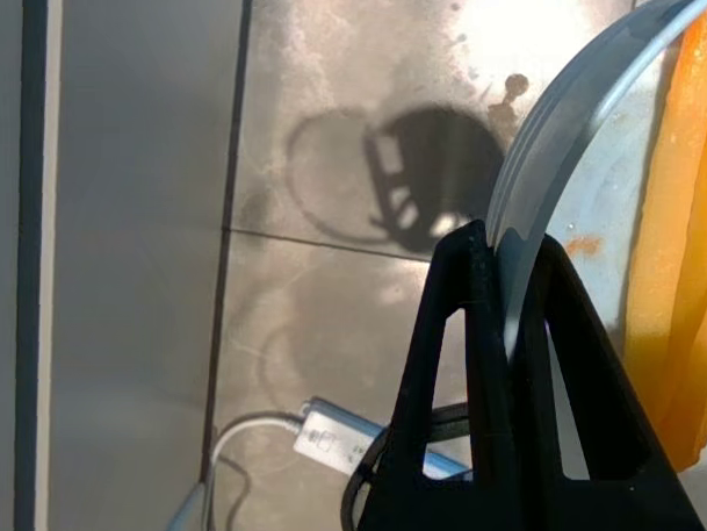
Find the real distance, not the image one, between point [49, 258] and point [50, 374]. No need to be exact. around 7 cm
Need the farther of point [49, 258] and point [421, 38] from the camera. point [421, 38]
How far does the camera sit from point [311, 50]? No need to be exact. around 77 cm
